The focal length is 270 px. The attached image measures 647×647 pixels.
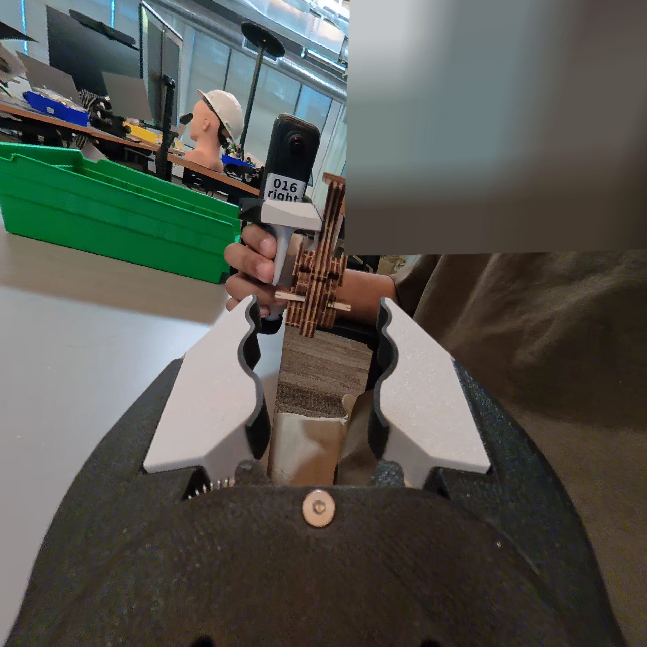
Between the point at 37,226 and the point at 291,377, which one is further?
the point at 291,377

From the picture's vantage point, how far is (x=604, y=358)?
146 millimetres

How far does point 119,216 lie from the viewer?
0.364 m

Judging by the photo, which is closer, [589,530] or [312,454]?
[589,530]

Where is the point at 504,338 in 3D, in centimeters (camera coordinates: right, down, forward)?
(13.4, 1.1, 20.0)

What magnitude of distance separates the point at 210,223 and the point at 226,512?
409mm

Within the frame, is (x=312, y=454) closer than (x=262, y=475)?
No

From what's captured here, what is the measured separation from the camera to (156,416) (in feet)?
0.234

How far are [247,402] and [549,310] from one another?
0.200m

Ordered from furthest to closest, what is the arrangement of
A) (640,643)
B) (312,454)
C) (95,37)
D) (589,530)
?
(95,37) > (312,454) > (589,530) > (640,643)

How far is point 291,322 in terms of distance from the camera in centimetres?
15.2

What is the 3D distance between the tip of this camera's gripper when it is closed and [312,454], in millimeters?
228

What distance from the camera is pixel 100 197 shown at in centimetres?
34.8

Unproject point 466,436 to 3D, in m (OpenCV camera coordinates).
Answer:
(0.035, 0.028, 0.067)

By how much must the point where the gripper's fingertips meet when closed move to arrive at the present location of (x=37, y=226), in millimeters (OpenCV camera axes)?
(-372, -112, 201)

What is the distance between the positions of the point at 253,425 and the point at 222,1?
6136mm

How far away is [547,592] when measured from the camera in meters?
0.042

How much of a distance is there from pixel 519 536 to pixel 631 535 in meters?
0.131

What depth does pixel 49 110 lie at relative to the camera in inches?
80.97

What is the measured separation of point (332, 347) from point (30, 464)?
1.854 m

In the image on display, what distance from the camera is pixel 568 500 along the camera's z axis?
5.5 centimetres

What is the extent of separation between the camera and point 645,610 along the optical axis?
0.106m

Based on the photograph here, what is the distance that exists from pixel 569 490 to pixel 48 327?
15.55 inches

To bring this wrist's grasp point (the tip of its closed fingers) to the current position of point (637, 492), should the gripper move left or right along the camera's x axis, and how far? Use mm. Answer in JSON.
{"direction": "right", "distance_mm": 142}

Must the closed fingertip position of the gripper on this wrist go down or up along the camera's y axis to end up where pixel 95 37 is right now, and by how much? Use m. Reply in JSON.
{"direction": "up", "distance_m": 4.435}

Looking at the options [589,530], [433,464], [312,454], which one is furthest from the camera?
[312,454]

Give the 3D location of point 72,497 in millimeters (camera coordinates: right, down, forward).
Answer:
(-51, 36, 56)
